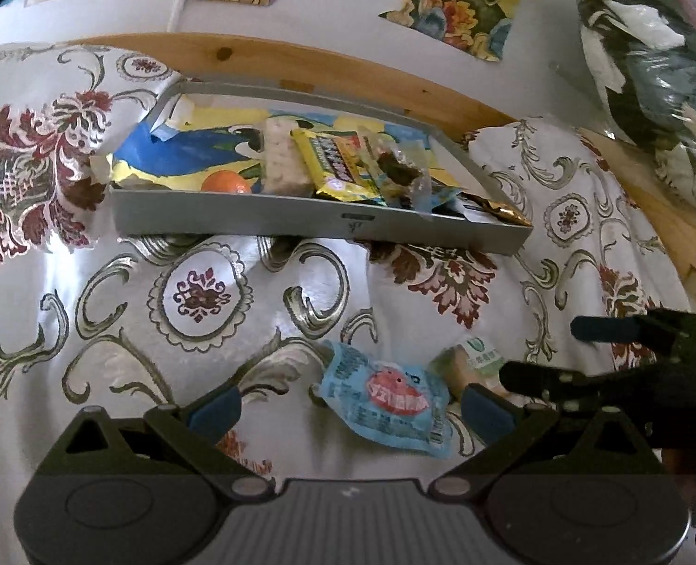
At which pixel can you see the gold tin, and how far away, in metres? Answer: I can't find the gold tin in this picture.
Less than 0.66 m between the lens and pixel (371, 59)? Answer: yep
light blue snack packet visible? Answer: yep
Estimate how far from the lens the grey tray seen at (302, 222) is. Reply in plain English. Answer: From where the picture was taken, the grey tray seen at (302, 222) is about 0.230 m away.
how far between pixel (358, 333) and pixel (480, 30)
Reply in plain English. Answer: A string stretched from pixel (358, 333) to pixel (480, 30) would measure 0.585 m.
